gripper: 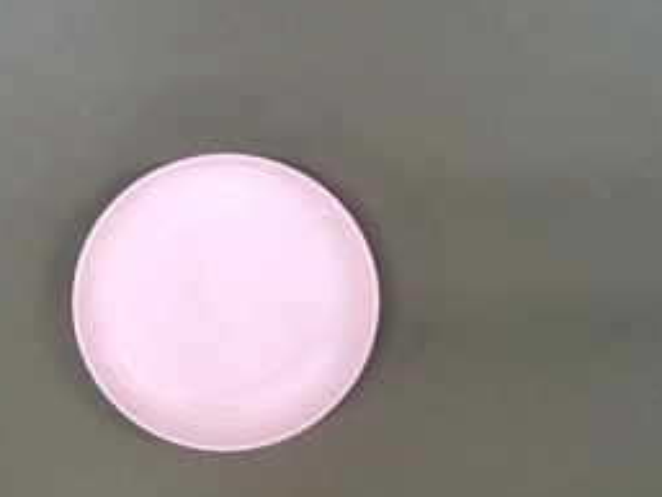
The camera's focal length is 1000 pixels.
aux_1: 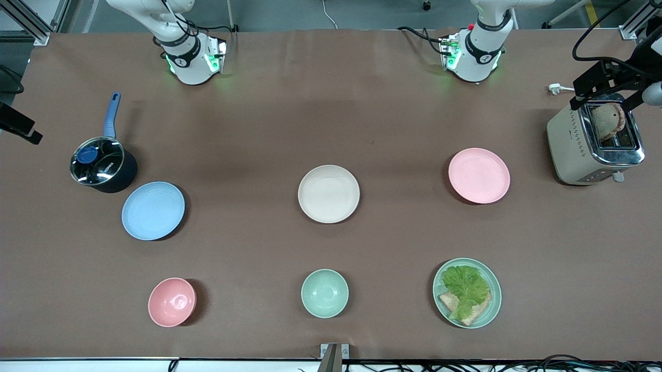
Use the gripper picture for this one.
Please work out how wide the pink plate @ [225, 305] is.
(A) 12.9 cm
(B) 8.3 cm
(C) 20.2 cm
C
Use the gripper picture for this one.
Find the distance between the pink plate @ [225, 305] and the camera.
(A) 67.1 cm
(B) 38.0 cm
A
